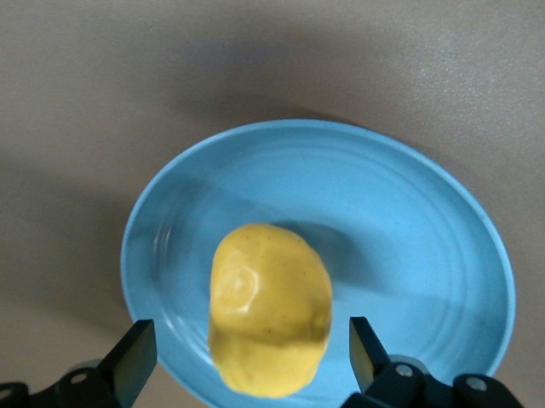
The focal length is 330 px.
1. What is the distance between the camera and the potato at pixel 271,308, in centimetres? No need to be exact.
The potato at pixel 271,308 sits about 13 centimetres away.
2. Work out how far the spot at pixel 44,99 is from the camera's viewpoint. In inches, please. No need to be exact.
Depth: 7 inches.
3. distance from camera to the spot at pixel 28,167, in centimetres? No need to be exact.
Approximately 20 centimetres.
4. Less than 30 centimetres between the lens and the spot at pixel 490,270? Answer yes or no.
yes
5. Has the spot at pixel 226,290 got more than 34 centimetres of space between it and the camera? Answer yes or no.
no
